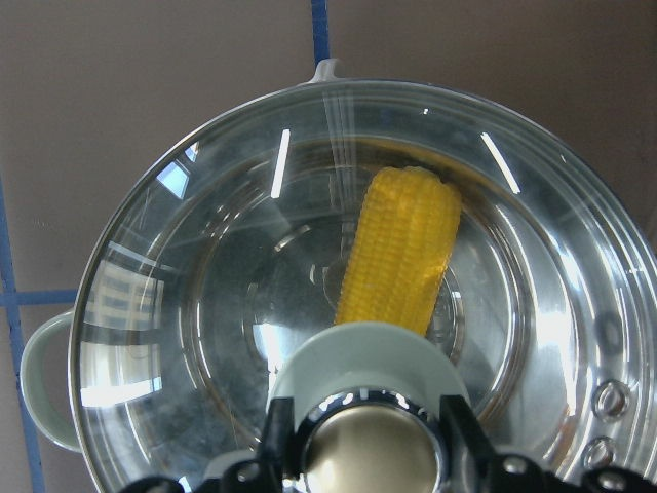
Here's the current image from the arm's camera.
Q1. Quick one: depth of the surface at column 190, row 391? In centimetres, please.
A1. 24.9 centimetres

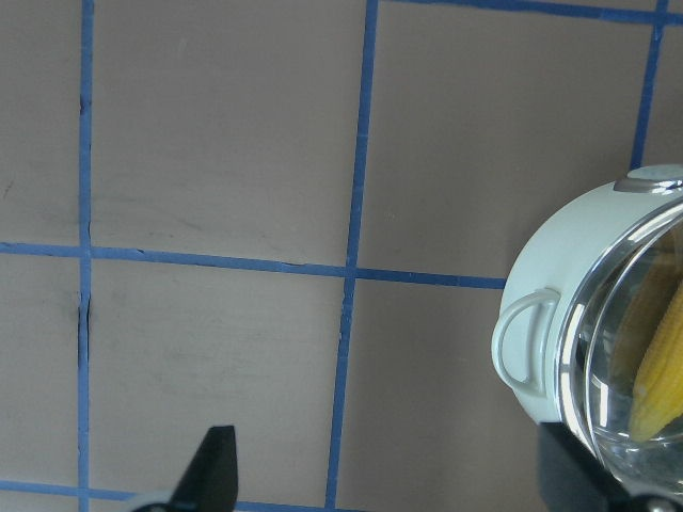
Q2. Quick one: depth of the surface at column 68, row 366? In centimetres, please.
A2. 46.0 centimetres

